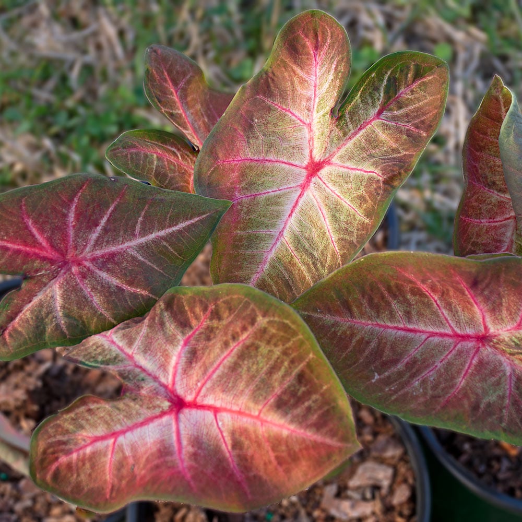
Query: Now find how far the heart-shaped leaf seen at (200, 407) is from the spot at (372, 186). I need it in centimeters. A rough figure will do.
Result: About 16 centimeters apart.
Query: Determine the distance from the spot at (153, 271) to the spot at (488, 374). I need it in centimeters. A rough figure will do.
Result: Estimated: 20 centimeters.
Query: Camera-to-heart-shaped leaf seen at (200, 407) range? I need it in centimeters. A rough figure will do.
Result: 46 centimeters from the camera.
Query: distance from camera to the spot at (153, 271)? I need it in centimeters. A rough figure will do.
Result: 48 centimeters or so.
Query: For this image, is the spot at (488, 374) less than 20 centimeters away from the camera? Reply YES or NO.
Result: NO
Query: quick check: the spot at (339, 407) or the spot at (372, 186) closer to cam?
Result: The closer one is the spot at (339, 407).
